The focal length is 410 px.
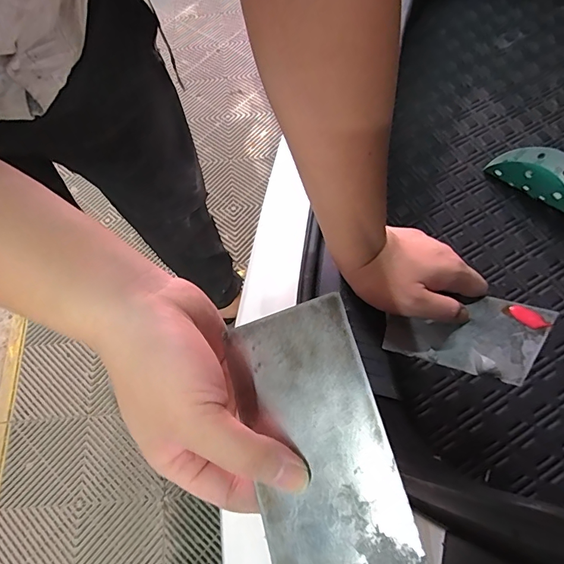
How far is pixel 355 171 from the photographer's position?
306mm

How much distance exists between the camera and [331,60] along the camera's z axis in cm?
24.5

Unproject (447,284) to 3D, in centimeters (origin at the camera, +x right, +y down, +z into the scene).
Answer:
(14.0, 0.3, 36.4)

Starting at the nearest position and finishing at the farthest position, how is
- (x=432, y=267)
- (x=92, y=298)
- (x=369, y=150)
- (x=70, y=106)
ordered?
(x=92, y=298)
(x=369, y=150)
(x=432, y=267)
(x=70, y=106)

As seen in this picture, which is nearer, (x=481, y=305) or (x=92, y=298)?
(x=92, y=298)

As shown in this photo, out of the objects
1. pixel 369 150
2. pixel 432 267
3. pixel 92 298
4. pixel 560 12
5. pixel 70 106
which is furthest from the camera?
pixel 560 12

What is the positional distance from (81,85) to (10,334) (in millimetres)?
887

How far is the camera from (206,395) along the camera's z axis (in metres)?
0.186

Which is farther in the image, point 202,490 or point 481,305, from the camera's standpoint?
point 481,305

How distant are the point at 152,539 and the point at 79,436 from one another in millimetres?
304

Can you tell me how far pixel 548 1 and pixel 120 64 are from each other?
0.794m

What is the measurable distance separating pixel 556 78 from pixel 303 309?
0.757 m

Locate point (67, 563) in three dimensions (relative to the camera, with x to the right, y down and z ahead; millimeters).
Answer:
(-480, 628, 864)

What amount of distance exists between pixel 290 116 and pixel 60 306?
0.193 meters

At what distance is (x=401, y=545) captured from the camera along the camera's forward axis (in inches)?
7.31

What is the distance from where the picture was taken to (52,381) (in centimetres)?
104.0

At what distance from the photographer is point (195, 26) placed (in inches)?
66.29

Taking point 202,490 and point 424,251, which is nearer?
point 202,490

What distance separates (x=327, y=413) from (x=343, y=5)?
21.3cm

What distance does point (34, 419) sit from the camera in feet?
3.282

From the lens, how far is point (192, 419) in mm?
183

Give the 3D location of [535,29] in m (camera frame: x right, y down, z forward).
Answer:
(0.445, -0.445, 0.778)

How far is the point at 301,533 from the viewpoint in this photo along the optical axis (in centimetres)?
20.2
